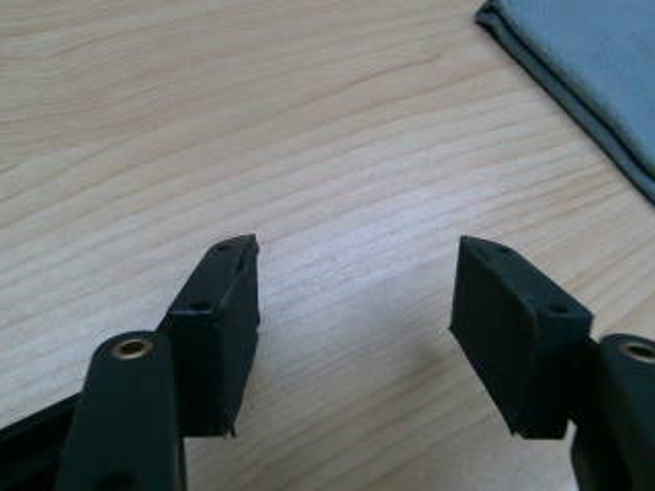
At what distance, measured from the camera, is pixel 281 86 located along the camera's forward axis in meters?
0.158

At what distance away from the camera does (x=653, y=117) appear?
170mm

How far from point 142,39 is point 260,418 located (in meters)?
0.144

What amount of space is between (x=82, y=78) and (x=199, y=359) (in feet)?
0.416

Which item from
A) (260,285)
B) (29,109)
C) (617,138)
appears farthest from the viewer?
(617,138)

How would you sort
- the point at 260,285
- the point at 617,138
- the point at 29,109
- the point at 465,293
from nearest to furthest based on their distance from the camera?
1. the point at 465,293
2. the point at 260,285
3. the point at 29,109
4. the point at 617,138

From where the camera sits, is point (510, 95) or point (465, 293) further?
point (510, 95)

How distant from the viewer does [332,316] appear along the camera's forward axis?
0.373 ft

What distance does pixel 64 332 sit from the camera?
10.3 centimetres

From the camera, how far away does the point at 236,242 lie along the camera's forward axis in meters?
0.092

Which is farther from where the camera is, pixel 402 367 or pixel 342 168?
pixel 342 168

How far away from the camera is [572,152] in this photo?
15.7 cm

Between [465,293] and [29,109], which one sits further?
[29,109]

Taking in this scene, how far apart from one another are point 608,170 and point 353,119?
0.090m

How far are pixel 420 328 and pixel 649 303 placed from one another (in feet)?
0.219

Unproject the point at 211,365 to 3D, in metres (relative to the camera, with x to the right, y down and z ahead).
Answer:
(-0.018, 0.019, 0.070)

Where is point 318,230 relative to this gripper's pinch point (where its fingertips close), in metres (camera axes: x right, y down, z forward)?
(-0.009, -0.011, 0.015)

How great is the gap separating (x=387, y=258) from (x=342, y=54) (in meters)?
0.092

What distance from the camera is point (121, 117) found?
0.463 ft

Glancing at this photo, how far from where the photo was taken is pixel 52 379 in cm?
9.7

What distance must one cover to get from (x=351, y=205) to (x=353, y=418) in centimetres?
6.1

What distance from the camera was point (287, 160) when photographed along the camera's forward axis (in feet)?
0.459

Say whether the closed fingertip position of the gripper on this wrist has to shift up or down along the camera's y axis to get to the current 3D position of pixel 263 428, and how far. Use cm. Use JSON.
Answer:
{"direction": "down", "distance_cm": 3.4}

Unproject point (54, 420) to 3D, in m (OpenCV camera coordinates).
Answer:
(-0.038, 0.025, 0.060)

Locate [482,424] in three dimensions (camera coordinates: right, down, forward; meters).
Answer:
(0.035, 0.041, 0.103)

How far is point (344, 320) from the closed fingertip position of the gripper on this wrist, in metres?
0.013

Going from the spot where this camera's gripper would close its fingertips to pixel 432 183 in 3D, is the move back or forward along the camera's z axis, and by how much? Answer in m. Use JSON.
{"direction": "forward", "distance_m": 0.030}
